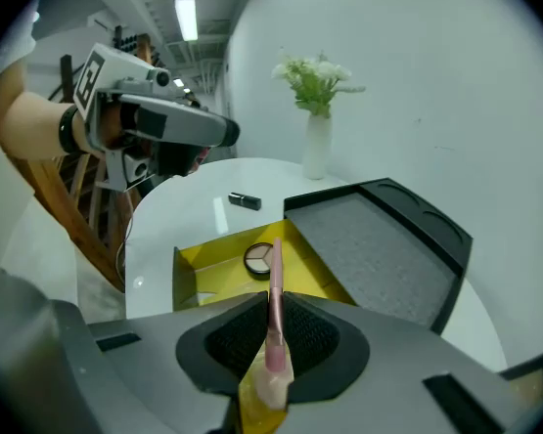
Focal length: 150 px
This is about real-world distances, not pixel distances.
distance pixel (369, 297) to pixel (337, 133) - 50.0 cm
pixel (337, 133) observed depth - 43.1 cm
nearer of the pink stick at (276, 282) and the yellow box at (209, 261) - The pink stick
